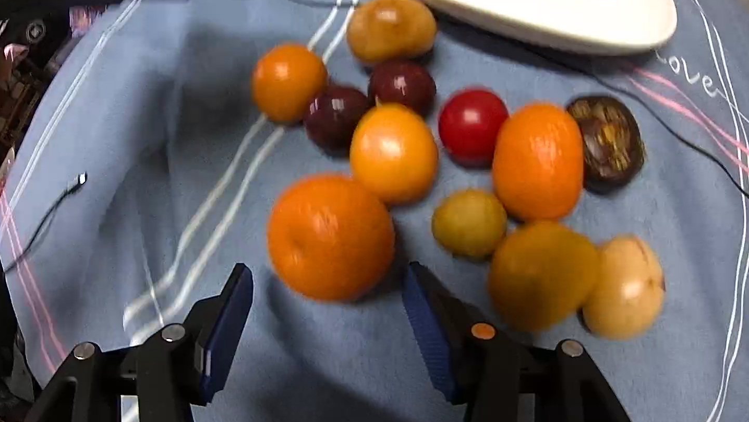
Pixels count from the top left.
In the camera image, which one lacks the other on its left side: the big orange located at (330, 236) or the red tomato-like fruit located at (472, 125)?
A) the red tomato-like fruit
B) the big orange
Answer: B) the big orange
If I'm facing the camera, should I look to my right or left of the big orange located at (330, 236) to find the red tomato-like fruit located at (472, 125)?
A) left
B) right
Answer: A) left
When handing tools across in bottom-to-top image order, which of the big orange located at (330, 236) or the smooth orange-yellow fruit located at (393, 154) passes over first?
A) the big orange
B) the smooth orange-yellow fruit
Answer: A) the big orange
